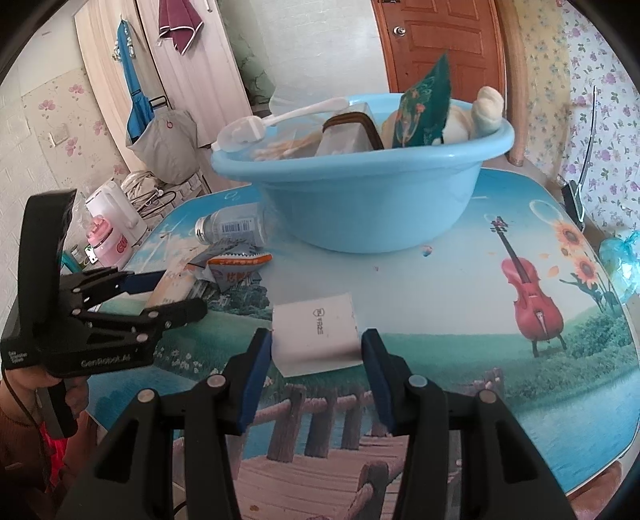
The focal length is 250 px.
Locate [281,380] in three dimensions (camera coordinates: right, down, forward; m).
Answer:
(-0.021, 0.065, 0.133)

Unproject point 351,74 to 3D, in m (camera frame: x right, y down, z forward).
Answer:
(0.209, -1.193, 1.135)

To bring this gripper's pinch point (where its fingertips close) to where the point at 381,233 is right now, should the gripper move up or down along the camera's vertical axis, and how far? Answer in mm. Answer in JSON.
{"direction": "up", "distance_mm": 61}

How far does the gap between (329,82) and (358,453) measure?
1.656m

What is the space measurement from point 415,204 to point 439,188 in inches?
0.72

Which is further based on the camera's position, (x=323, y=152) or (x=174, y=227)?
(x=174, y=227)

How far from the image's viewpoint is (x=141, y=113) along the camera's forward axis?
0.629m

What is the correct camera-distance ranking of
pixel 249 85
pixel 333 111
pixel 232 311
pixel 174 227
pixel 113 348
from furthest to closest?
pixel 249 85, pixel 174 227, pixel 232 311, pixel 333 111, pixel 113 348

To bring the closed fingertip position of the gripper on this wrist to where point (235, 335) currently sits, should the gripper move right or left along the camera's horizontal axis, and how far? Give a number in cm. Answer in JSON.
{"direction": "left", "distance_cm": 5.9}

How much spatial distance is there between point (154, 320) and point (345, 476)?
0.145 m

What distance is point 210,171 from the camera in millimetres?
958

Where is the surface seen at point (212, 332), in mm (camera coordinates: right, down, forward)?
(-79, 47, 170)

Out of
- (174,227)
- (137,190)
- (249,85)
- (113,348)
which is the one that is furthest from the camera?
(249,85)

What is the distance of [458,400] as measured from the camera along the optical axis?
6.7 centimetres

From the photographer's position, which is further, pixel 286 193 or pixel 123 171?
pixel 123 171

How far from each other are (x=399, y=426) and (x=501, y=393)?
86 millimetres

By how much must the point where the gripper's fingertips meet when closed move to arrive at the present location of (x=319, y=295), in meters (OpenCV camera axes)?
(0.000, -0.018, 0.043)

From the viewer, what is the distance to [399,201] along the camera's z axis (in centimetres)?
12.8

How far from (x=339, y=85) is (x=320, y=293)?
1549 mm

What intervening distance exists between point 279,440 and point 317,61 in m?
1.658

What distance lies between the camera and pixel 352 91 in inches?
48.26

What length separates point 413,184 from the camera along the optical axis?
0.385 feet

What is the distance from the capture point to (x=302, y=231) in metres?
0.184

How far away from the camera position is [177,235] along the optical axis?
0.299m

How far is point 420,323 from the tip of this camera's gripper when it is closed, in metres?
0.063

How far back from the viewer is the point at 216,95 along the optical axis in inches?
26.94
